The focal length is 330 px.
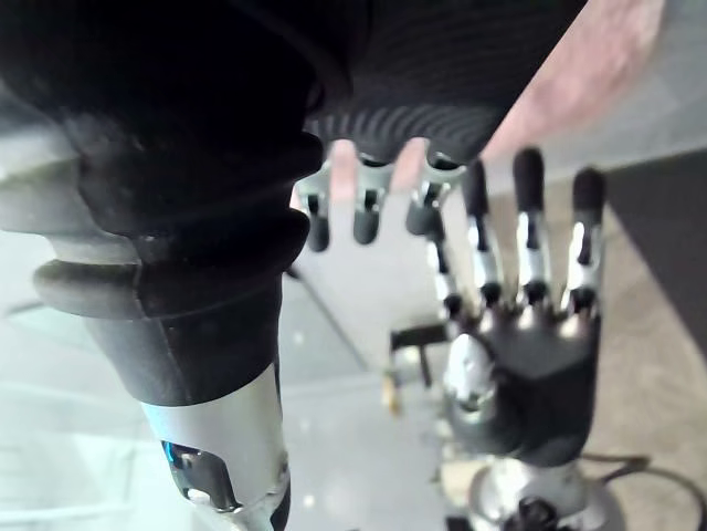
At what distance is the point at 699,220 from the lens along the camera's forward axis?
0.42 m

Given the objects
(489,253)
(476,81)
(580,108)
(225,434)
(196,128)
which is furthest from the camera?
(580,108)

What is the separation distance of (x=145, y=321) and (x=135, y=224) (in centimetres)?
2.3

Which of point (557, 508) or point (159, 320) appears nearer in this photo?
point (159, 320)

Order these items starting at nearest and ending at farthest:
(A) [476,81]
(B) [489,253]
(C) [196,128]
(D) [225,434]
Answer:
(C) [196,128] < (A) [476,81] < (D) [225,434] < (B) [489,253]

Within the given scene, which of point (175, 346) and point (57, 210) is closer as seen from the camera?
point (57, 210)

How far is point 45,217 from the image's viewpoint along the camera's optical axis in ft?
0.16

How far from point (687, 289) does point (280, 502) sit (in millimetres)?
511

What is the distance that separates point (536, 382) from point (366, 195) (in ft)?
0.54

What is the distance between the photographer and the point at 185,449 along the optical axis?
0.09 m

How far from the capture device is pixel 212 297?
6.1cm

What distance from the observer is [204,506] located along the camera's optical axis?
0.345 feet

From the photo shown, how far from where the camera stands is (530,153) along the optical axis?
0.20 meters

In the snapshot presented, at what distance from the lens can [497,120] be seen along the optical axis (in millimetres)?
89

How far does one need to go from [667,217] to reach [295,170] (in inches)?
22.53

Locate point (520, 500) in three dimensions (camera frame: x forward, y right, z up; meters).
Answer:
(0.248, 0.132, -0.166)

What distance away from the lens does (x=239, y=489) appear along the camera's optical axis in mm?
104

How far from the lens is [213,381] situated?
79 mm

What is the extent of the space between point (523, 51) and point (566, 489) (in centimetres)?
29.6

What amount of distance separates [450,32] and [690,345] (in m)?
0.50

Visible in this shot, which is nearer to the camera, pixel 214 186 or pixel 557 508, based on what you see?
pixel 214 186

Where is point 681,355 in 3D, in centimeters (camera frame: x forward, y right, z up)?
(36.1, 37.2, -8.5)

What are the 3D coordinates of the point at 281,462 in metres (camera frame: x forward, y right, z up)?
(0.114, -0.022, -0.063)
